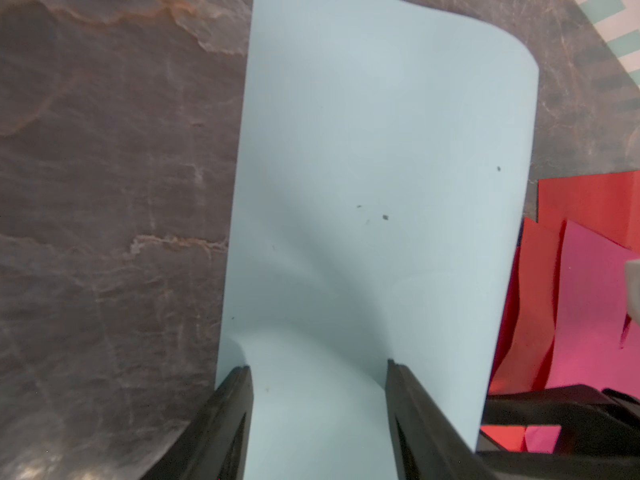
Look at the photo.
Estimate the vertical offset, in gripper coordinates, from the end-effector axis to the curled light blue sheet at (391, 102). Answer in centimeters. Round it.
In the gripper frame, the vertical correction needed to align with the curled light blue sheet at (391, 102) is 8 centimeters up.
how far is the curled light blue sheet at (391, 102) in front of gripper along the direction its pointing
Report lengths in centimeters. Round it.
5 centimeters in the pointing direction.
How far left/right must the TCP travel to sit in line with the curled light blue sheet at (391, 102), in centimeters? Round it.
3 centimeters right to line up with the curled light blue sheet at (391, 102).
